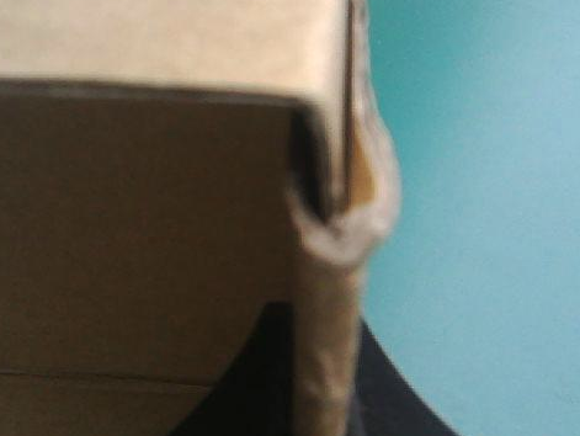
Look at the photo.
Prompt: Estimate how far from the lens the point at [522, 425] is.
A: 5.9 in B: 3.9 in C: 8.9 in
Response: C

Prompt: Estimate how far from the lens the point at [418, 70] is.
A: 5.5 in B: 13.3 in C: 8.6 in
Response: B

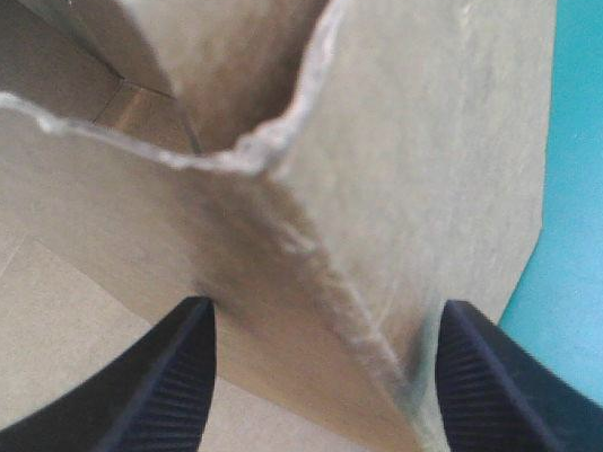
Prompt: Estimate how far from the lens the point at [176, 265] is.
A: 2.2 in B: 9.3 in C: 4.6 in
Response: C

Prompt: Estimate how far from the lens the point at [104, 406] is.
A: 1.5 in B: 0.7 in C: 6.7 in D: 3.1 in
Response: D

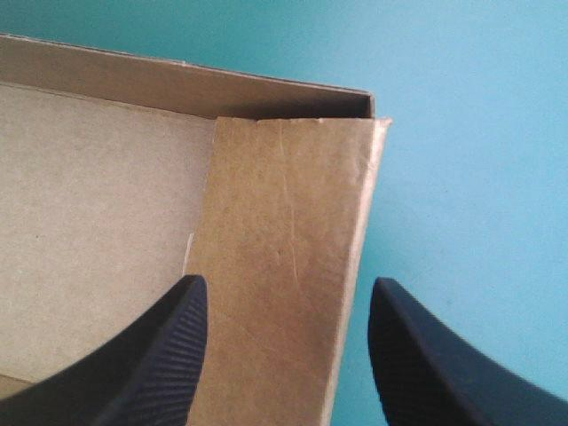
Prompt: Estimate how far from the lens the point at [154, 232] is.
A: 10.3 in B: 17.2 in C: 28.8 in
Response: A

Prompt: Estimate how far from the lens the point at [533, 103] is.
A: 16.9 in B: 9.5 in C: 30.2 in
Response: B

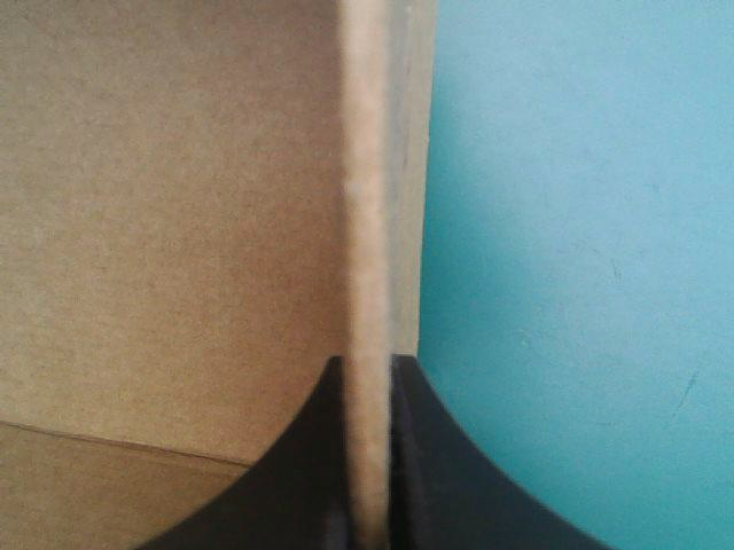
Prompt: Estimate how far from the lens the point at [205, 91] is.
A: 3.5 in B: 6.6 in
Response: B

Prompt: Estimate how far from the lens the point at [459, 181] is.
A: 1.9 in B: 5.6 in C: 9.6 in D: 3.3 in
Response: C

